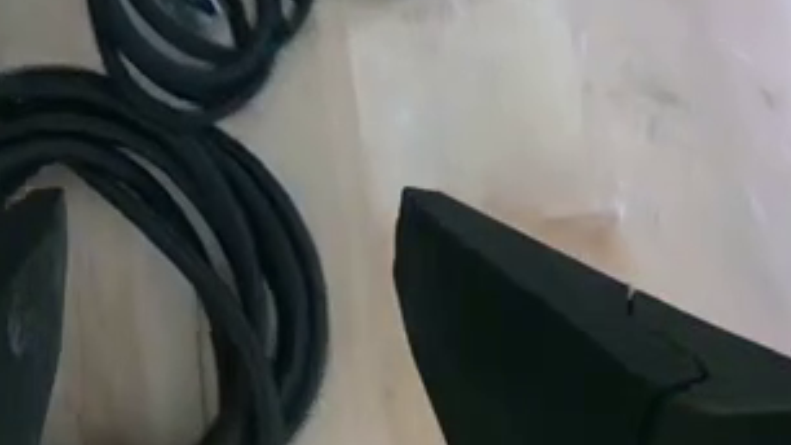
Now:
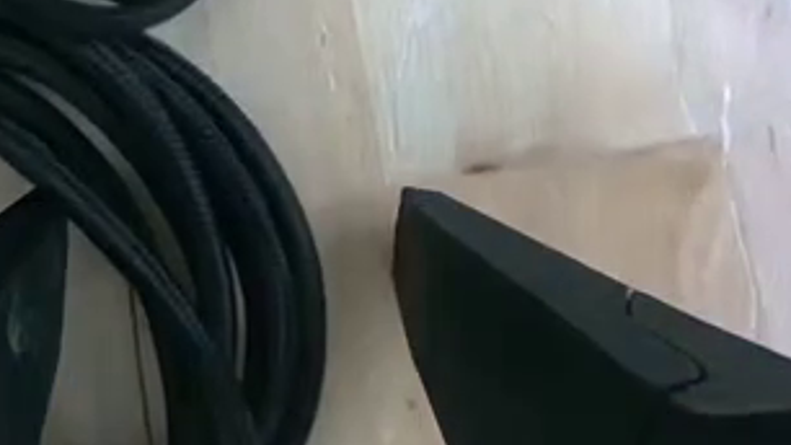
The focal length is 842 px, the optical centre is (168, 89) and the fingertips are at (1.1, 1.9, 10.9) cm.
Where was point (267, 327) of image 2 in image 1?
[290, 329]
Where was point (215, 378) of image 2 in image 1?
[253, 359]
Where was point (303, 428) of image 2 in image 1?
[310, 395]
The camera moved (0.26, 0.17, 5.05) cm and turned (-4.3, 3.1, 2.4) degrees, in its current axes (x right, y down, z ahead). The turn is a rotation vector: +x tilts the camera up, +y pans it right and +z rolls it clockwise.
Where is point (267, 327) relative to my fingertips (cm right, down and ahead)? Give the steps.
Match in image 1: (290, 329)
Lens distortion: small
With the camera's turn undone = (290, 329) rotated by (4.3, -3.1, -2.4) degrees = (250, 256)
Parallax in y = 256 - 327 = -71 px
Pixels from centre = 256 - 89 = 167 px
Depth = (focal length * move down - pixels from centre * move ahead) / parallax = (842 * 0.17 - 167 * 5.05) / (-71) = (143.14 - 843.35) / (-71) = -700.21 / (-71) = 9.9 cm
Right of the camera = (x - centre x) * depth / focal length = (267 - 168) * 9.9 / 842 = 1.2 cm
Down from the camera = (y - centre y) * depth / focal length = (327 - 89) * 9.9 / 842 = 2.8 cm
Offset = (right, down, depth) - fingertips = (1.2, 2.8, 9.9) - (1.1, 1.9, 10.9) = (0.1, 0.9, -1.0) cm
Between the fingers? yes
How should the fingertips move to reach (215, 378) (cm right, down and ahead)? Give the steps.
Match in image 1: (253, 359)
Lens distortion: small
With the camera's turn undone = (253, 359) rotated by (4.3, -3.1, -2.4) degrees = (216, 287)
Parallax in y = 287 - 378 = -91 px
Pixels from centre = 287 - 89 = 198 px
Depth = (focal length * move down - pixels from centre * move ahead) / parallax = (842 * 0.17 - 198 * 5.05) / (-91) = (143.14 - 999.9) / (-91) = -856.76 / (-91) = 9.4 cm
Right of the camera = (x - centre x) * depth / focal length = (215 - 168) * 9.4 / 842 = 0.5 cm
Down from the camera = (y - centre y) * depth / focal length = (378 - 89) * 9.4 / 842 = 3.2 cm
Offset = (right, down, depth) - fingertips = (0.5, 3.2, 9.4) - (1.1, 1.9, 10.9) = (-0.6, 1.3, -1.5) cm
Between the fingers? yes
